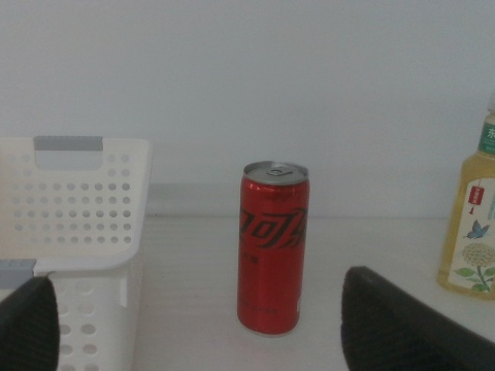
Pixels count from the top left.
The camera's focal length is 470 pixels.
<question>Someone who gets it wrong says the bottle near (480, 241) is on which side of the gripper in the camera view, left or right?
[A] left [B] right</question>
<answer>A</answer>
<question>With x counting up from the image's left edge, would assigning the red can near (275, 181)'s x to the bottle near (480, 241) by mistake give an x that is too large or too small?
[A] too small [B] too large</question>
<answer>A</answer>
